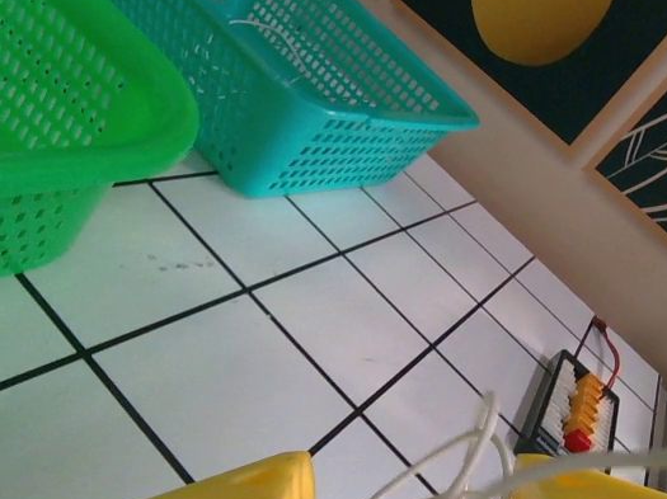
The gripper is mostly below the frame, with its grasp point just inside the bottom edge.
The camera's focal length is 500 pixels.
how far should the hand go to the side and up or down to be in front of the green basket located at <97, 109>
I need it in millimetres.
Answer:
151mm left; 46mm up
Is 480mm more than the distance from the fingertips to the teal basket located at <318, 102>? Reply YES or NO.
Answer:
YES
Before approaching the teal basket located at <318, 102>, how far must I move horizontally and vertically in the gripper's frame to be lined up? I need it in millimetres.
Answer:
52mm left; 44mm up
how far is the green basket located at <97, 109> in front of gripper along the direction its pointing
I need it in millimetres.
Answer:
185mm
